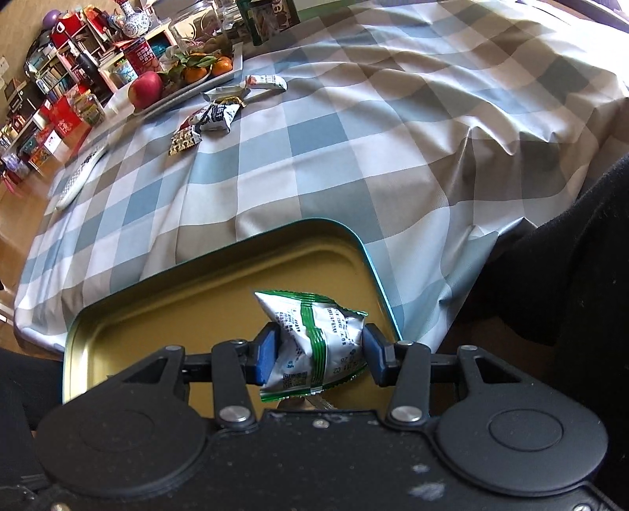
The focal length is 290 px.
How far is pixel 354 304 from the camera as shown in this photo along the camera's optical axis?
0.197m

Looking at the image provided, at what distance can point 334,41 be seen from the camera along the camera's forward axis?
1.390 feet

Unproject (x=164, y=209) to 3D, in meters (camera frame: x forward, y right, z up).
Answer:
(0.312, -0.191, 0.058)

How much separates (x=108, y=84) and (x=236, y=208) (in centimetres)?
277.8

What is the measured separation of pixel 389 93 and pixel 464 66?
15.3 cm

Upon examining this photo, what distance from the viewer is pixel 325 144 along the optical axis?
29.9cm

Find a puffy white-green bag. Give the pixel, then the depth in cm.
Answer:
[317,342], 11.5 cm

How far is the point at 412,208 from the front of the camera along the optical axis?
23.9 centimetres

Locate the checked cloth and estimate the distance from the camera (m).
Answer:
(354,157), 0.278 m

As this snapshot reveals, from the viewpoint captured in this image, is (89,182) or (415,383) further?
(89,182)

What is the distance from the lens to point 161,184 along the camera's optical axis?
1.122ft

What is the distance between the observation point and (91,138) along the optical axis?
0.576 m

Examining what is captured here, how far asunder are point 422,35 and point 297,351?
549 millimetres

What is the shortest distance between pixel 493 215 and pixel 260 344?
0.248 meters

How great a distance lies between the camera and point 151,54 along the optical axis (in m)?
0.562

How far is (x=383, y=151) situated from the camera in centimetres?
27.5

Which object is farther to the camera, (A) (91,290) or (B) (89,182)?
(B) (89,182)

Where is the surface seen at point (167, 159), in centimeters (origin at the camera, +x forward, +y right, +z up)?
(36.8, -22.9, 14.4)

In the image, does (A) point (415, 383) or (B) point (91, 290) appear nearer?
(A) point (415, 383)
